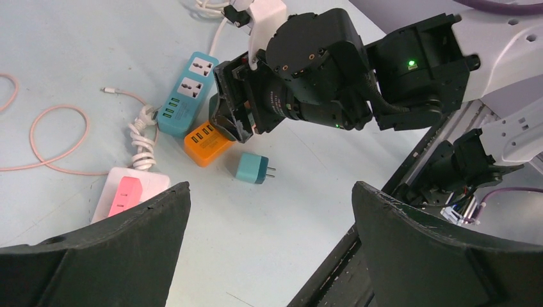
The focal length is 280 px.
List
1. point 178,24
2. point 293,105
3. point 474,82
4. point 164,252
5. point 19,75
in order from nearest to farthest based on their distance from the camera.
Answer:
point 164,252 < point 474,82 < point 293,105 < point 19,75 < point 178,24

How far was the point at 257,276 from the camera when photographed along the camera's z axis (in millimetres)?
390

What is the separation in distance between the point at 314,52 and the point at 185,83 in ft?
1.011

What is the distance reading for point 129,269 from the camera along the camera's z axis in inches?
3.37

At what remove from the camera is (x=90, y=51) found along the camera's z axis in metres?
0.466

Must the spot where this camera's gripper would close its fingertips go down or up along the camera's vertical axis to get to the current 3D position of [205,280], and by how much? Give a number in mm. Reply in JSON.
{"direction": "down", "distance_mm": 152}

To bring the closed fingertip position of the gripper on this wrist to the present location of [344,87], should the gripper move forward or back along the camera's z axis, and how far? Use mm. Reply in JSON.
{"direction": "forward", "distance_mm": 82}

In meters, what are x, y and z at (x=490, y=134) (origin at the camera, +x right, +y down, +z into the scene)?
(0.322, -0.028, 0.404)

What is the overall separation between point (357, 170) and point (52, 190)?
478 millimetres

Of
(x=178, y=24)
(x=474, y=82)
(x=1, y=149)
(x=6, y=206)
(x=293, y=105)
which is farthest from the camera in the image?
(x=178, y=24)

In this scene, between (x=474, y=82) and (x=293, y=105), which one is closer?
(x=474, y=82)

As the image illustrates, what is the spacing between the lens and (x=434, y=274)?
73mm

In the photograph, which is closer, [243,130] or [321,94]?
[321,94]

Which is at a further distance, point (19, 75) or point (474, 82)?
point (19, 75)

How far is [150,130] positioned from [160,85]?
9.0 cm

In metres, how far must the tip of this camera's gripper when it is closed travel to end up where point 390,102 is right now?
0.151

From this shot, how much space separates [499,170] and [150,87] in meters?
0.572

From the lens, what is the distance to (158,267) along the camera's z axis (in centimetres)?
10.8

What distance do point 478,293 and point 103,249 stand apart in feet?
0.300

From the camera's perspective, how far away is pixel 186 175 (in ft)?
1.385

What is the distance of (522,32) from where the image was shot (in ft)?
0.669

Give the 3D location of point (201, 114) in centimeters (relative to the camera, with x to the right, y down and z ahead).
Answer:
(-12.4, -6.8, 47.4)

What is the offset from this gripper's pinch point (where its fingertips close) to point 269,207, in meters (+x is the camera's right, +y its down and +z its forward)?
(-0.004, 0.066, 0.289)

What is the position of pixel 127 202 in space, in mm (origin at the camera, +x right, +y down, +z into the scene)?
(-163, 55, 307)

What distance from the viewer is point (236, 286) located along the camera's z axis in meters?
0.378

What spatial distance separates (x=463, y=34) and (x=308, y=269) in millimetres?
349

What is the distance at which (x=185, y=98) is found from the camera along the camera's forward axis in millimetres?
443
